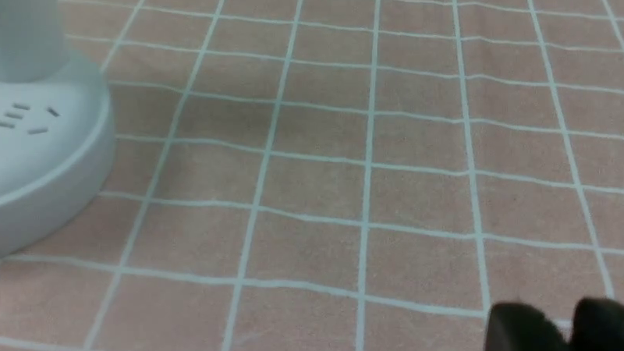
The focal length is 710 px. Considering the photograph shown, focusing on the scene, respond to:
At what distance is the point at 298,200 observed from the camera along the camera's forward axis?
31.6 cm

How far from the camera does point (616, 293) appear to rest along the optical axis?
288 millimetres

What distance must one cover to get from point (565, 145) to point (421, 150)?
0.073 meters

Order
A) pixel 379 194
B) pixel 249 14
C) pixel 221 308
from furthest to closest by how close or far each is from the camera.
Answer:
pixel 249 14
pixel 379 194
pixel 221 308

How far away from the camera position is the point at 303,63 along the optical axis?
396 mm

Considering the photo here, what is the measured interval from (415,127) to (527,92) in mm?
73

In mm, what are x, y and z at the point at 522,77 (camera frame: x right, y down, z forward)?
(117, -55, 398)

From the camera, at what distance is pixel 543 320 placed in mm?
102

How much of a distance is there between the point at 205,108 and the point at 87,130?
75 millimetres

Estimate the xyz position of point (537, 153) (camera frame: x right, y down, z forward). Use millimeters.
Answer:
(111, -11, 350)

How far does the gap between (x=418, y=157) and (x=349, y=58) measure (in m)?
0.089

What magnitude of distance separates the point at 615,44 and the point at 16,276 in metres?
0.355

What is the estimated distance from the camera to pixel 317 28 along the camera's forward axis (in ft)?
1.393

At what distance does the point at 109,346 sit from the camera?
25.5 cm

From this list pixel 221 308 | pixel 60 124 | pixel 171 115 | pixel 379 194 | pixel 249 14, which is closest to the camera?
pixel 221 308

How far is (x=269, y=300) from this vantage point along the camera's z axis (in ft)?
0.900

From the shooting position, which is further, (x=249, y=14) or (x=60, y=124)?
(x=249, y=14)

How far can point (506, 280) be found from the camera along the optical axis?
0.950ft

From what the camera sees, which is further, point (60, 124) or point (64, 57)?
point (64, 57)

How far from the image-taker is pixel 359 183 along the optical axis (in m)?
0.326

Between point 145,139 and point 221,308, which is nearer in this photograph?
point 221,308

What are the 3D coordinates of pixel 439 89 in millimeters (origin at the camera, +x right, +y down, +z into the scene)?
(69, -47, 385)

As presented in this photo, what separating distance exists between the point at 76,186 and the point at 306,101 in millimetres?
131
